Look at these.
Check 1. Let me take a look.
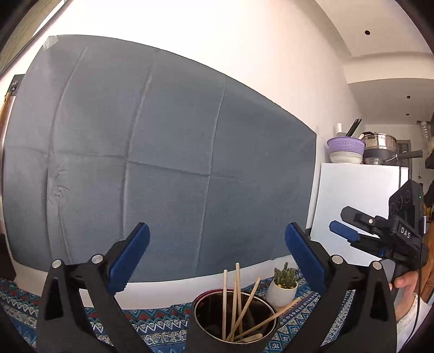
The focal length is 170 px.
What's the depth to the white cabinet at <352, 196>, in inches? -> 23.9
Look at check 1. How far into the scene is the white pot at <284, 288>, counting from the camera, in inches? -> 12.8
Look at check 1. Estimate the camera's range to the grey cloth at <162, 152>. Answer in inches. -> 14.2
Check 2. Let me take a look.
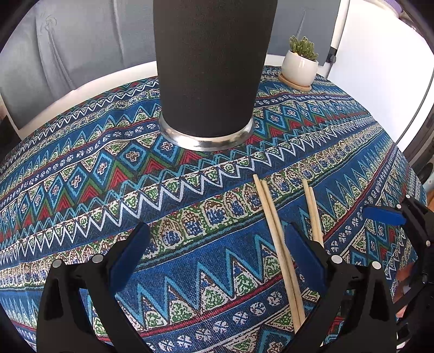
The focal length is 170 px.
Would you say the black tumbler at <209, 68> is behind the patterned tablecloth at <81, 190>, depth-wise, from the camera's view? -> no
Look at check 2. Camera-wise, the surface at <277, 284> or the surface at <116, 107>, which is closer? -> surface at <277, 284>
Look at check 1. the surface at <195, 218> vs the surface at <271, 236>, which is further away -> surface at <271, 236>
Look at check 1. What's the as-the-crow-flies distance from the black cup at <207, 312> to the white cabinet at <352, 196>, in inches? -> 31.7
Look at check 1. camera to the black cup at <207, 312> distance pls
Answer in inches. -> 6.8
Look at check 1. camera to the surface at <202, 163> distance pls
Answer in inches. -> 16.4
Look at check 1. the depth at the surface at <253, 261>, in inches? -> 21.7
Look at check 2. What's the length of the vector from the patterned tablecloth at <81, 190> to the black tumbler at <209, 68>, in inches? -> 6.3
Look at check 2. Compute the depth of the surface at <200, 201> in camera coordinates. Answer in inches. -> 5.3
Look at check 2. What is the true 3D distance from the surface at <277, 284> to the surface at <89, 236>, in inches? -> 6.1
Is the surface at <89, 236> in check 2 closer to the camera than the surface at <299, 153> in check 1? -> yes
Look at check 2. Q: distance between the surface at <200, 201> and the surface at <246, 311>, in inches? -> 3.7
